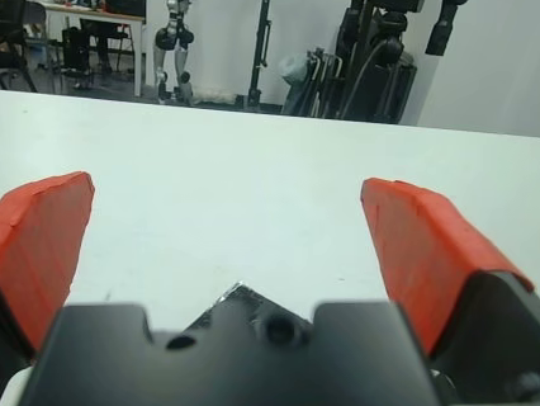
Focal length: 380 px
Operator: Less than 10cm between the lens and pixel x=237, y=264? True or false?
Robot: False
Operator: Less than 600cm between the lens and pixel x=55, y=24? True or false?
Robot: True
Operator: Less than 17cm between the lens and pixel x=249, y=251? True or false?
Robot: False
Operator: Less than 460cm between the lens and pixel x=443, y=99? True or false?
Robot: True
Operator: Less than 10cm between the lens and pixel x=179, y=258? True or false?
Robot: False
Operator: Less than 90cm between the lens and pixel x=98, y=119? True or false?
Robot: True
